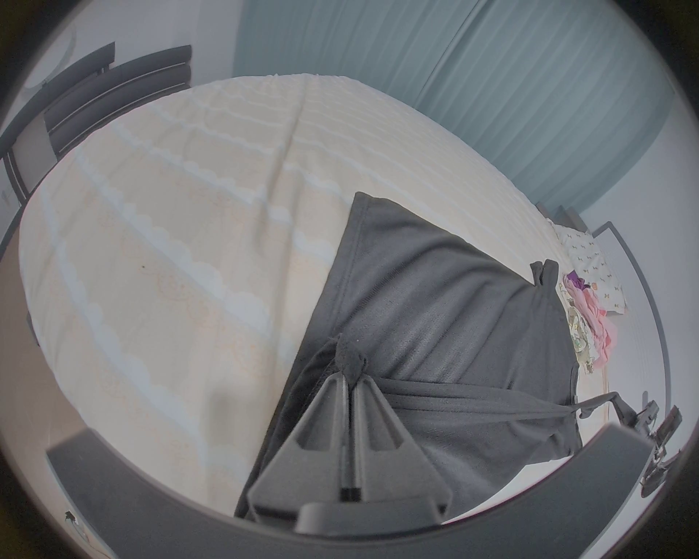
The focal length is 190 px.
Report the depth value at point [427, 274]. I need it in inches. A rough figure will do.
Depth: 7 in.
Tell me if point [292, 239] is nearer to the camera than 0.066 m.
Nope
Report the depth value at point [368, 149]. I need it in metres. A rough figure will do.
The depth is 0.27 m.
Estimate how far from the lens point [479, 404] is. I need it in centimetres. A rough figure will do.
I'd say 12 cm.
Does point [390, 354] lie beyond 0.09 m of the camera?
Yep
